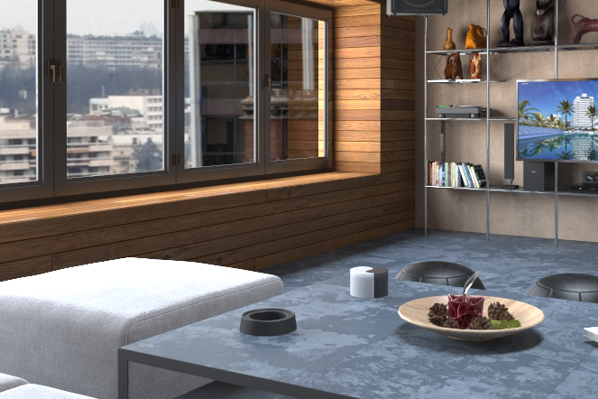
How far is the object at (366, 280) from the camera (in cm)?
267.1
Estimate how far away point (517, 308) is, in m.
2.162
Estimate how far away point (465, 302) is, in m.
2.127
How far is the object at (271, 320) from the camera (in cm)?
224.2
